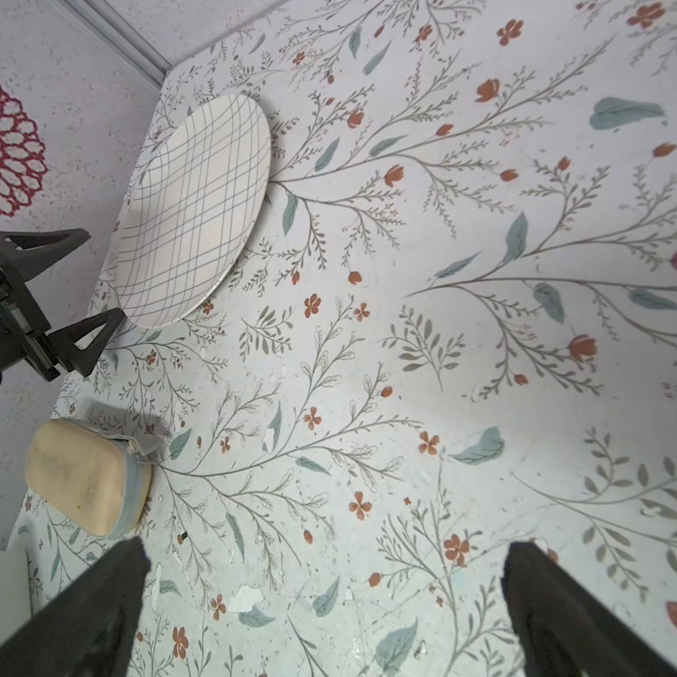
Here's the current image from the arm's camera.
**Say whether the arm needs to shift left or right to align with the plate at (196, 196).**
With respect to the fingers, the plate at (196, 196) is located on the left.

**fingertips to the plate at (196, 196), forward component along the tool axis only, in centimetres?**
Depth-wise, along the approach, the plate at (196, 196) lies in front of the fingers by 39.3 centimetres.

